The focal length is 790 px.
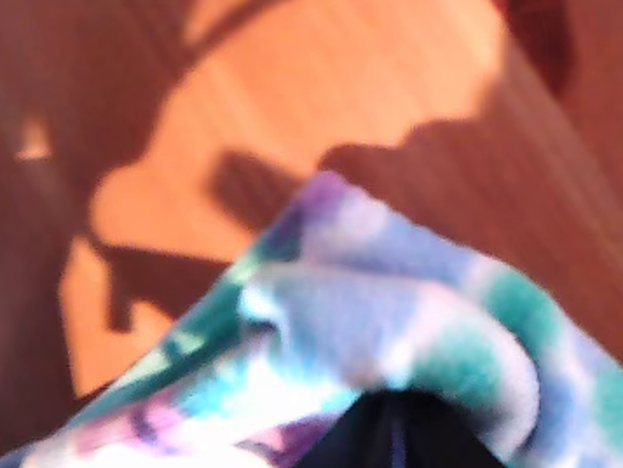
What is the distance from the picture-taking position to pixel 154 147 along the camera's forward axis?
0.537 feet

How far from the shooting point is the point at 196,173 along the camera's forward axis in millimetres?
160

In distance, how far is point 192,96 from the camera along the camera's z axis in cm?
15.8

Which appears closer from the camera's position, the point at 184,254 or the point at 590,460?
the point at 590,460

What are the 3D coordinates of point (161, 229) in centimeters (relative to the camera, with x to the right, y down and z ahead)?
(-3.0, -0.1, 16.6)

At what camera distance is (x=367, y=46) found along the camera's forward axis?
143 mm

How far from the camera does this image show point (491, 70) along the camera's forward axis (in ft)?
0.44

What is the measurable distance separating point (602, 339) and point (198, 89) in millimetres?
89

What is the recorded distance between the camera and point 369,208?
0.13 meters

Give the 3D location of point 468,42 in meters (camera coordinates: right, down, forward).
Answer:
(0.027, -0.033, 0.135)

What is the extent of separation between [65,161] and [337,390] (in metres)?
0.09

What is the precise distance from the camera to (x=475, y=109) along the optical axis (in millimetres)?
136

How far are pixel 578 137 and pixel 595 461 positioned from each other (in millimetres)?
52

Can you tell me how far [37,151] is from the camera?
6.91 inches

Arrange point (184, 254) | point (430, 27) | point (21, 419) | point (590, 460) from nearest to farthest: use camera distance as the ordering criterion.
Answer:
point (590, 460) → point (430, 27) → point (184, 254) → point (21, 419)

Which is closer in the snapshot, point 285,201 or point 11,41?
point 285,201

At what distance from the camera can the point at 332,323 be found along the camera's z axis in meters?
0.12

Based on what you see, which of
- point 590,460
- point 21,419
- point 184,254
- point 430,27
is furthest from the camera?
point 21,419

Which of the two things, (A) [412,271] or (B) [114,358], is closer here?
(A) [412,271]

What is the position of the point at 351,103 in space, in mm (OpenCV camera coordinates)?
(7, -24, 145)

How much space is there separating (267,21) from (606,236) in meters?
0.07

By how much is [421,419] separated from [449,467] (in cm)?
1.3

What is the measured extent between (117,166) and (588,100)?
0.10 m
